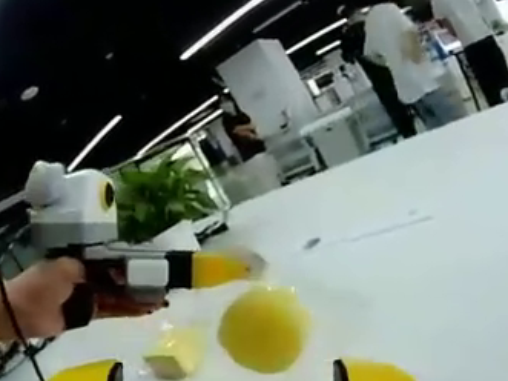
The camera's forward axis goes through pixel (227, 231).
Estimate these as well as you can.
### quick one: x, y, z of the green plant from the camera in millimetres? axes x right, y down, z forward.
(-184, -71, 886)

